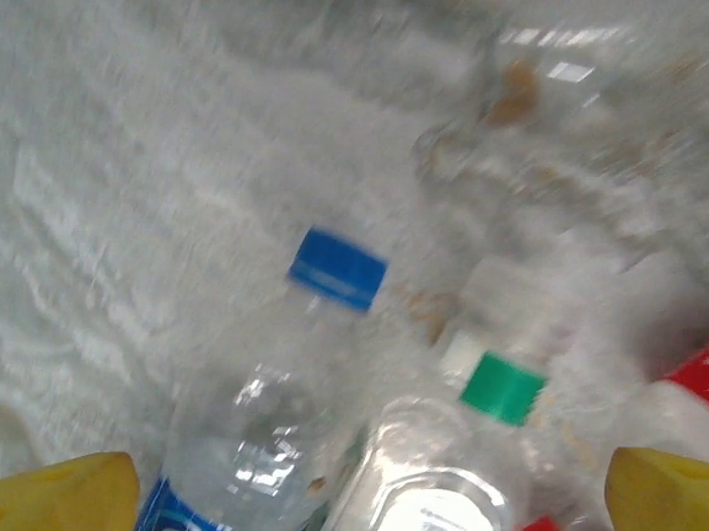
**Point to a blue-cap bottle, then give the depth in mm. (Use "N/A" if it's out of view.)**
column 252, row 467, 163 mm

